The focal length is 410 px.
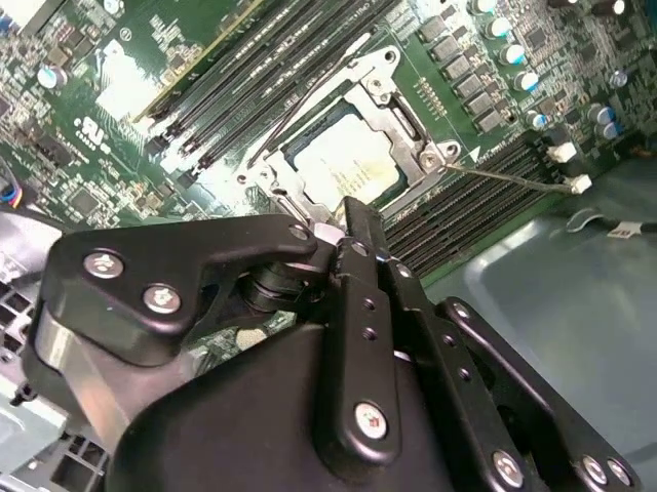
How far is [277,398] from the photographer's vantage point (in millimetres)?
68

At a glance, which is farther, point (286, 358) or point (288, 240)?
point (288, 240)

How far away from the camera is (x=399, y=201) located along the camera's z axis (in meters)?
0.221

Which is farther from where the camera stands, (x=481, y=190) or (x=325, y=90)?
(x=481, y=190)

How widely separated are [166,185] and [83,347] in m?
0.163

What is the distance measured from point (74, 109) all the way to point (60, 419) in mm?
145

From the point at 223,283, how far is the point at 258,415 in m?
0.038

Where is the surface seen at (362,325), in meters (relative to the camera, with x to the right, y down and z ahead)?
(0.007, 0.017, 0.084)

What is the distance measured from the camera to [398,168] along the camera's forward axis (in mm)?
210

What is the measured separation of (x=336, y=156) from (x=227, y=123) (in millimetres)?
56

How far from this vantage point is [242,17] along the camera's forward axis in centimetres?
18.0

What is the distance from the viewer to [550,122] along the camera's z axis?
20.7cm

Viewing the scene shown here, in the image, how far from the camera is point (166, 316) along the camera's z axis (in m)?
0.067

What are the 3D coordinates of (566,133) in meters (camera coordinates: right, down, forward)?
(0.115, -0.053, 0.194)

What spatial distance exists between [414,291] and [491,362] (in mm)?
27

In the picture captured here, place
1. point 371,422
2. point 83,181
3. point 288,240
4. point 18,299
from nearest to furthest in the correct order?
1. point 371,422
2. point 288,240
3. point 83,181
4. point 18,299

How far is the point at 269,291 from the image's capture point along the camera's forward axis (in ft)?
0.354

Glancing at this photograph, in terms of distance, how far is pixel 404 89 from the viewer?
0.198 m

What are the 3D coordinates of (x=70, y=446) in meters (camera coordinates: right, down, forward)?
(-0.142, 0.113, 0.223)

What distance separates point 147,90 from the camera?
195 mm

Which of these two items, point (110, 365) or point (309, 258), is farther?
point (309, 258)

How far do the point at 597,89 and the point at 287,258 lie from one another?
191 millimetres

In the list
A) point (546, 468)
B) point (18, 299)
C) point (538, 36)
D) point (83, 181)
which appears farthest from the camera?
point (18, 299)
